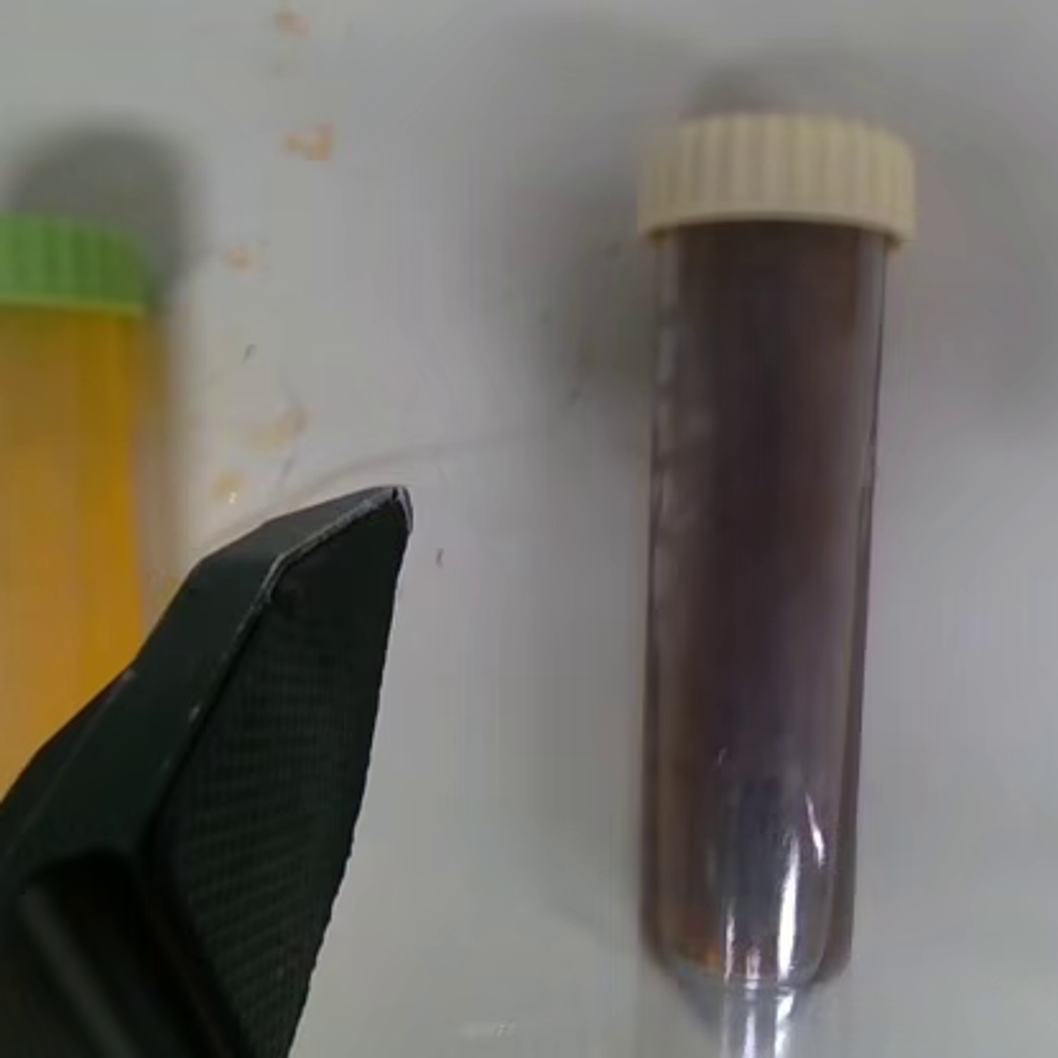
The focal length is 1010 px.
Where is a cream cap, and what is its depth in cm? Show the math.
Position in the image: (776, 174)
Edge pixels: (642, 173), (915, 181)
Size in pixels = √((915 - 642)² + (181 - 173)²) = 273 px
Physical size ≈ 3.4 cm
Distance from the camera = focal length × physical size / size in pixels = 1010 × 3.4 / 273 = 12.6 cm
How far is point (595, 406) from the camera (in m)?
0.14
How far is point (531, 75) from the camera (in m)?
0.14
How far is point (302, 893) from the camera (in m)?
0.07
